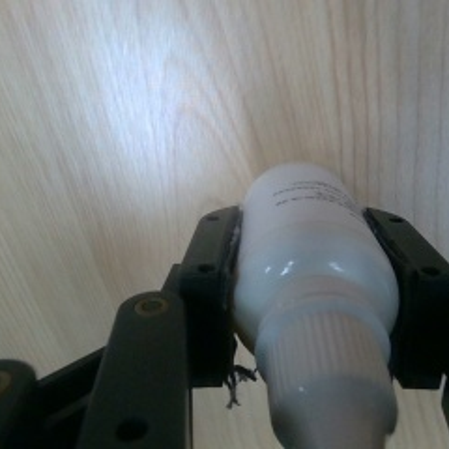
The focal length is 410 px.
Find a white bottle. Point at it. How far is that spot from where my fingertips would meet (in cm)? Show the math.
Where the fingertips would meet: at (291, 247), depth ~ 11.2 cm
White bottle: at (317, 287), depth ~ 7.1 cm
Ahead = object depth - fingertip depth = 7.1 - 11.2 = -4.1 cm
Right of the fingertips ~ 0.1 cm
Down from the fingertips ~ 0.4 cm
Distance = sqrt(ahead**2 + right**2 + down**2) = sqrt((-4.1)**2 + 0.1**2 + 0.4**2) = 4.1 cm
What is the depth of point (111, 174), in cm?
13.2
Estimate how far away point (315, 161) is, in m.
0.13
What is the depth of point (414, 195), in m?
0.13
